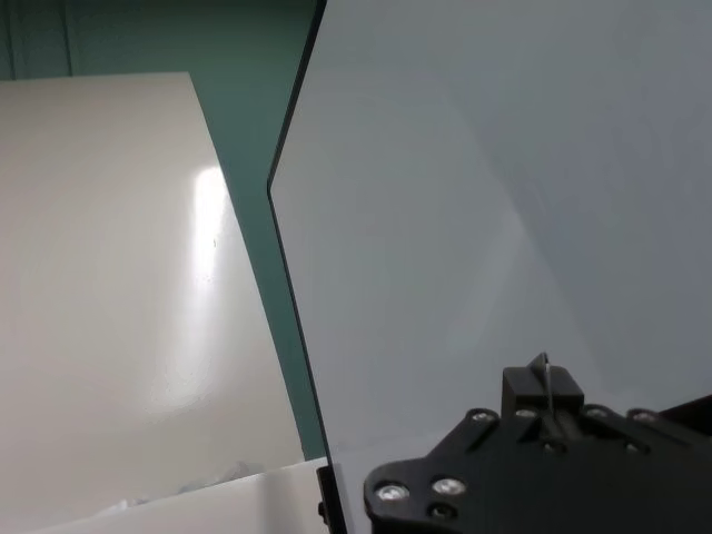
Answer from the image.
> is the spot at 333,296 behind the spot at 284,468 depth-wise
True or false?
False
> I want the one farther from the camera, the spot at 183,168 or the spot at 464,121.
Of the spot at 183,168 and the spot at 464,121, the more distant from the viewpoint is the spot at 183,168.
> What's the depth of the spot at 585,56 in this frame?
The z-distance from the camera to the spot at 585,56 is 12.5 inches.
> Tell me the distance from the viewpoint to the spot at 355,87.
The range from the camera to the spot at 355,87 is 23.6 inches.
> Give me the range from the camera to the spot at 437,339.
The photo places the spot at 437,339 at a depth of 19.9 inches.
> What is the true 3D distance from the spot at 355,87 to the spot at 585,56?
Taking depth into account, the spot at 355,87 and the spot at 585,56 are 12.2 inches apart.
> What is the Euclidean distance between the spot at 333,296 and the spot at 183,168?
The vector from the spot at 333,296 to the spot at 183,168 has a length of 38.5 inches.
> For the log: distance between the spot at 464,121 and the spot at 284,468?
The actual distance between the spot at 464,121 and the spot at 284,468 is close to 30.4 inches.
